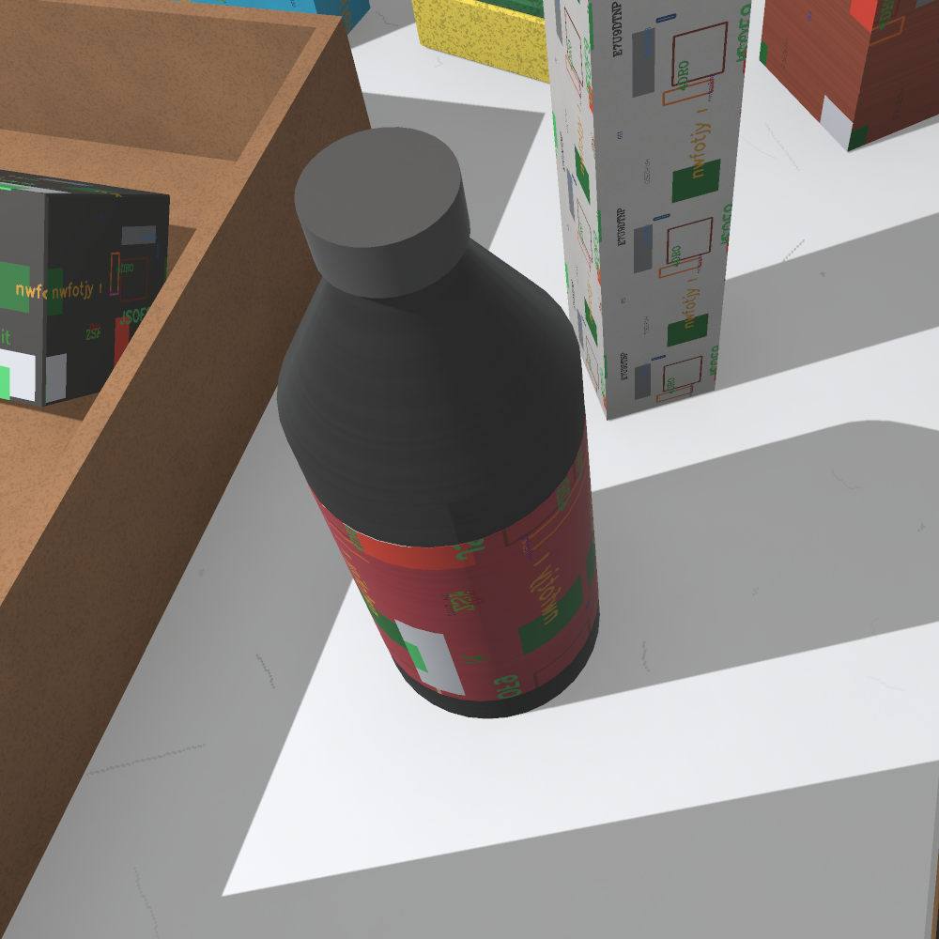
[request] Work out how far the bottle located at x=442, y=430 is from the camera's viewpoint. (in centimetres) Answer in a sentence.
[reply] Measured from the camera, the bottle located at x=442, y=430 is 21.6 cm away.
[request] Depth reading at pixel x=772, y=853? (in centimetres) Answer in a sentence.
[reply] From the viewpoint of this photo, pixel x=772, y=853 is 29.8 cm away.
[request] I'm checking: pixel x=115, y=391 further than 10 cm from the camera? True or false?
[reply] True.
